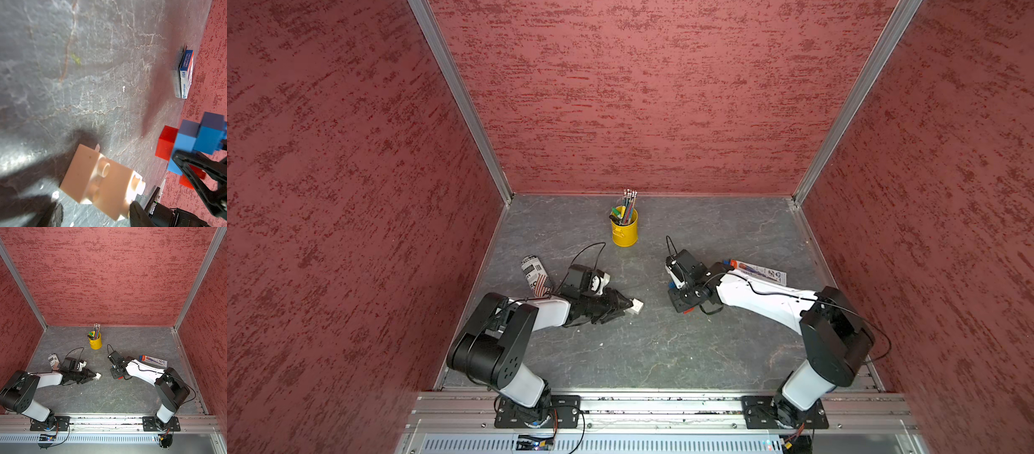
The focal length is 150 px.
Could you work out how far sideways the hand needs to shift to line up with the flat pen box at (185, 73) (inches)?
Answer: 8.4 inches to the right
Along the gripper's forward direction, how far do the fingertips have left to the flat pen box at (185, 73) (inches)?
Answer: 11.7 inches
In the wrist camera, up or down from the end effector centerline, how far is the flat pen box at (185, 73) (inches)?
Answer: 1.5 inches up
